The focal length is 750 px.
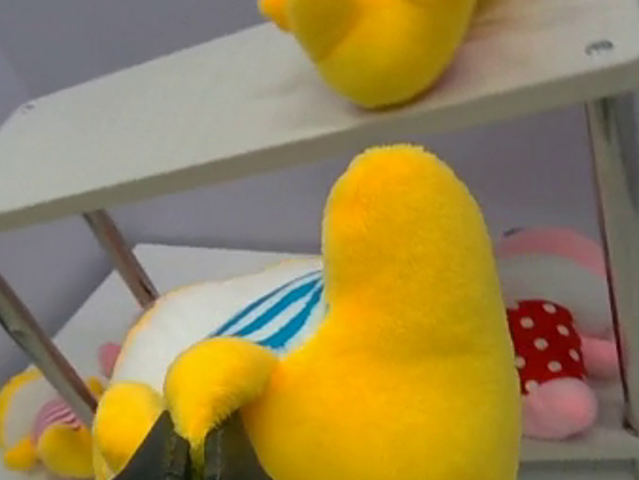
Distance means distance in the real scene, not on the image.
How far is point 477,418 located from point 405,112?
266mm

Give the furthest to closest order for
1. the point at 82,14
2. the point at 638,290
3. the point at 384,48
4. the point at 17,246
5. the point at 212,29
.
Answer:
the point at 17,246
the point at 82,14
the point at 212,29
the point at 638,290
the point at 384,48

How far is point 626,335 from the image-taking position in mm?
474

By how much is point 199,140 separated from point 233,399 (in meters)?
0.344

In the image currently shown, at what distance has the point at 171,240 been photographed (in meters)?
1.095

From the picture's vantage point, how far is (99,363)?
0.910 m

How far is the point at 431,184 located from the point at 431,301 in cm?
2.5

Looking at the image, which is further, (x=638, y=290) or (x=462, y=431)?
(x=638, y=290)

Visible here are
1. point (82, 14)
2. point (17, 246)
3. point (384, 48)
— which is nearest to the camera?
point (384, 48)

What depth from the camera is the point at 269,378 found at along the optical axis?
14.4 centimetres

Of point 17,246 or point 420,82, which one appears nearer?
point 420,82

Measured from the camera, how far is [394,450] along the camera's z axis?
141mm

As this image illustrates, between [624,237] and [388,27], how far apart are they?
17.5cm

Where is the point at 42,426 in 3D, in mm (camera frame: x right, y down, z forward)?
(-289, 194, 740)

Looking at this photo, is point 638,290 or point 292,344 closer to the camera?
point 292,344

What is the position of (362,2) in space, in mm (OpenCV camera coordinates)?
(19, -111, 372)

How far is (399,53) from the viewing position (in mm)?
377

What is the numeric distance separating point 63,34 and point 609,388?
72.0 cm

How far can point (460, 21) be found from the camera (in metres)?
0.377

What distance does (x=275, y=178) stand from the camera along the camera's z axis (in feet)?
2.957

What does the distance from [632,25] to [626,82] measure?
0.035 m

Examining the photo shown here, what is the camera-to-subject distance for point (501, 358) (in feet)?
0.522

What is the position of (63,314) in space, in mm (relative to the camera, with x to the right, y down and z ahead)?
(-375, 108, 1058)
